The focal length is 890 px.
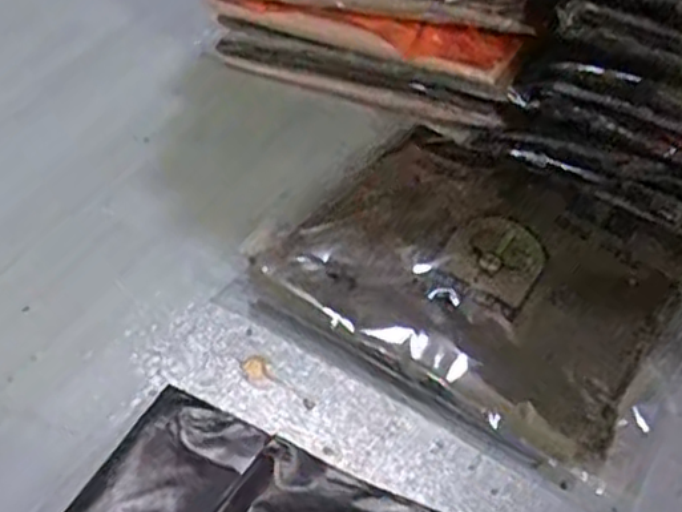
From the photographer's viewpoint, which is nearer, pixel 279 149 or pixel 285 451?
pixel 285 451

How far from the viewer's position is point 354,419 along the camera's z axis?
46.4 centimetres

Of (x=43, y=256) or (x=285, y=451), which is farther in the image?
(x=43, y=256)

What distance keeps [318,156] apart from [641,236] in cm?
22.3

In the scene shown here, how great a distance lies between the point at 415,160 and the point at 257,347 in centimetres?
17.6

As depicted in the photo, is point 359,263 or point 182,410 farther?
point 359,263

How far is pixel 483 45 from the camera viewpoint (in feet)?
1.900

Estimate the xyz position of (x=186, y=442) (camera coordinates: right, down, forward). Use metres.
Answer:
(-0.076, 0.092, 0.440)

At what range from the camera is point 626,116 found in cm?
56.3

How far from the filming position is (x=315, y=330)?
491 mm

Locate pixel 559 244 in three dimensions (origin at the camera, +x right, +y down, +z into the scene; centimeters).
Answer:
(13.3, -0.7, 53.5)

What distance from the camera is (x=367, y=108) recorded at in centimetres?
66.0

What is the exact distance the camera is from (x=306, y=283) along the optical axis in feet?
1.666

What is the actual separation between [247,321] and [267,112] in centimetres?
21.0

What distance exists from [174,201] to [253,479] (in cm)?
21.6

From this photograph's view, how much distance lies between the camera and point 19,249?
0.543 meters

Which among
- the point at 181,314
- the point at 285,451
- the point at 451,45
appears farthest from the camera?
the point at 451,45

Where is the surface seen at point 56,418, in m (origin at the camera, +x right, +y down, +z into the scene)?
(-0.146, 0.083, 0.461)

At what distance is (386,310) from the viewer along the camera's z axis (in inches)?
19.37

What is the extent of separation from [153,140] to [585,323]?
0.318 meters

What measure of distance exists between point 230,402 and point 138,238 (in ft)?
0.450

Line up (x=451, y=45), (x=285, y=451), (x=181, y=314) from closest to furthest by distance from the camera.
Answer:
(x=285, y=451) < (x=181, y=314) < (x=451, y=45)

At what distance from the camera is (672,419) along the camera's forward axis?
0.462 meters
